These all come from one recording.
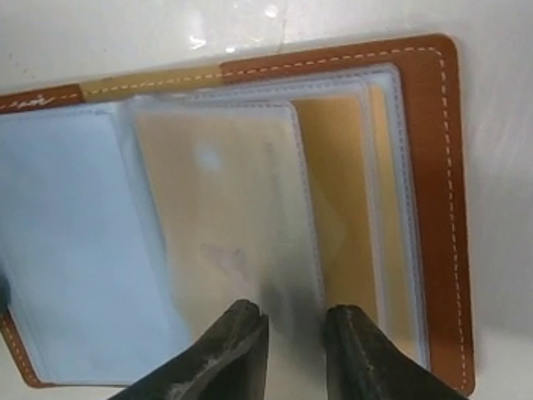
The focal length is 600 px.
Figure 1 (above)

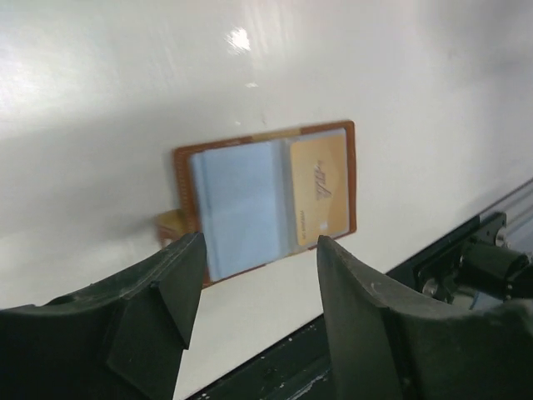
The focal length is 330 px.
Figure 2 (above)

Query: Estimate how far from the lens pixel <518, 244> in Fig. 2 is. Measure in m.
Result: 0.51
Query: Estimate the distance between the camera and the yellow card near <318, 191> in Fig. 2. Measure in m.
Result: 0.27
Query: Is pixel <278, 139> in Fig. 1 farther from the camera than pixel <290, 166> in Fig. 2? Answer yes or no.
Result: No
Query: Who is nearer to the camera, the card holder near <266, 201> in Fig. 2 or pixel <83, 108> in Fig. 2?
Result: pixel <83, 108> in Fig. 2
